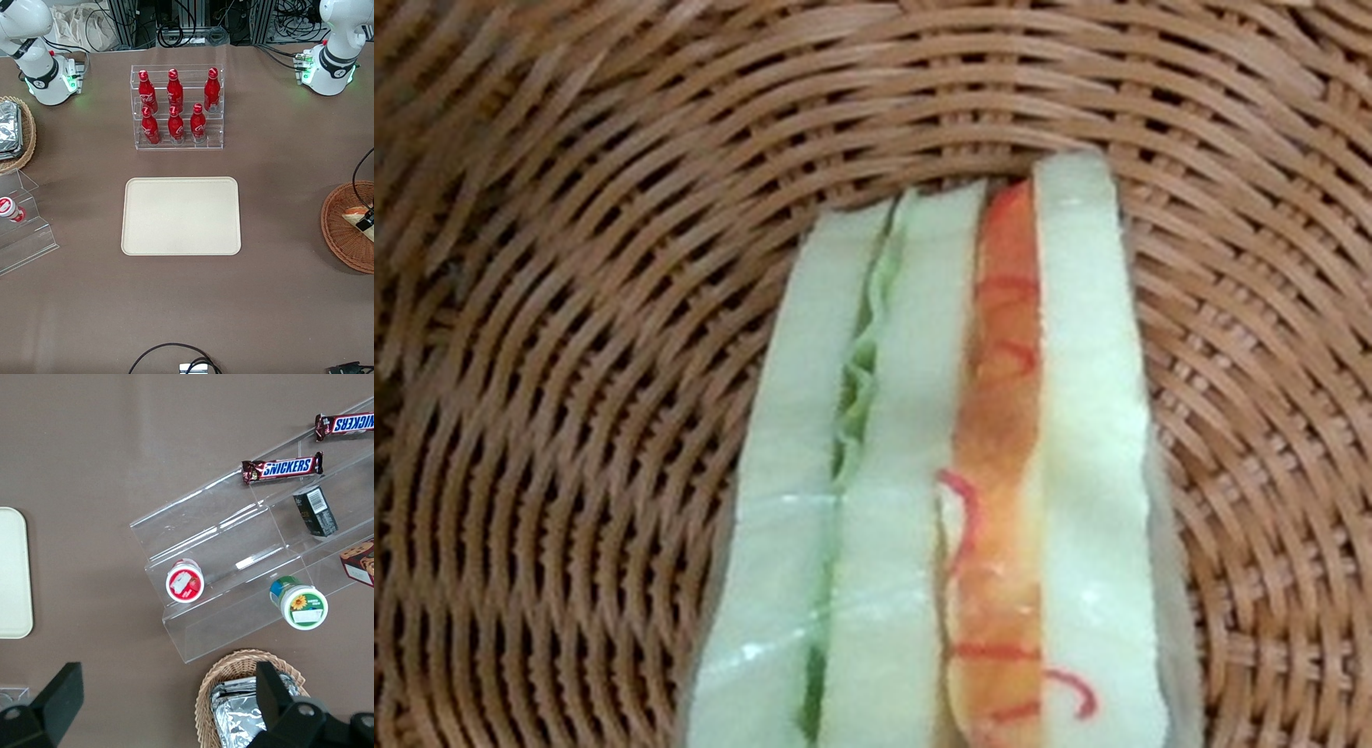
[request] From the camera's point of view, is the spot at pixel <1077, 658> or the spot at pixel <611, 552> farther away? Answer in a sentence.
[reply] The spot at pixel <611, 552> is further away.
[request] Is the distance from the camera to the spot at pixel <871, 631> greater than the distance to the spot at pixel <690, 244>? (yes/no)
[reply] No
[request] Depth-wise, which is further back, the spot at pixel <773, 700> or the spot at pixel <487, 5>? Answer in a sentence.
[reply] I think the spot at pixel <487, 5>.
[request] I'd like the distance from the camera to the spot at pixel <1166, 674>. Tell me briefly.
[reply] Depth: 13.7 centimetres.
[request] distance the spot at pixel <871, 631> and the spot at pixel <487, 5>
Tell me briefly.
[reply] 11.6 centimetres
